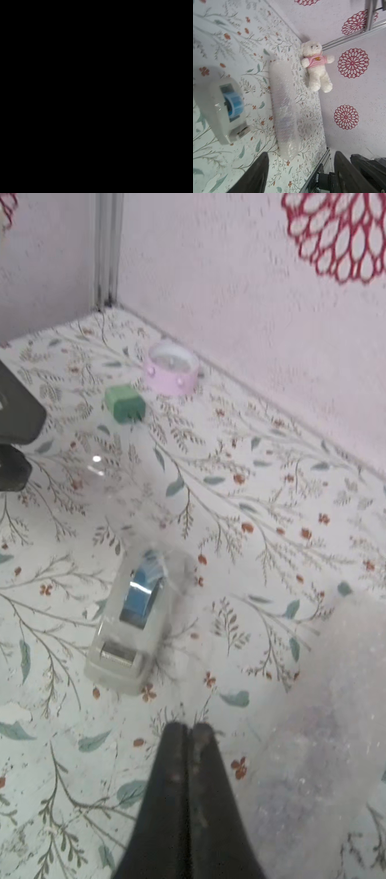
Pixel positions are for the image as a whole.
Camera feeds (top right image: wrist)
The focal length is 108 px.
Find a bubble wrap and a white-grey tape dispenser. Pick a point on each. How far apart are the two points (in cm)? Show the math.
Bubble wrap: at (284, 109), depth ≈ 32.1 cm
White-grey tape dispenser: at (223, 107), depth ≈ 17.9 cm
Offset across the image ≈ 7.8 cm
Depth offset = 32.1 − 17.9 = 14.2 cm
Total distance = √(offset across the image² + depth offset²) = √(7.8² + 14.2²) = 16.2 cm
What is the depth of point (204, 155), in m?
0.179
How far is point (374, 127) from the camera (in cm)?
72.7
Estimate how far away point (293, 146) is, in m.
0.324
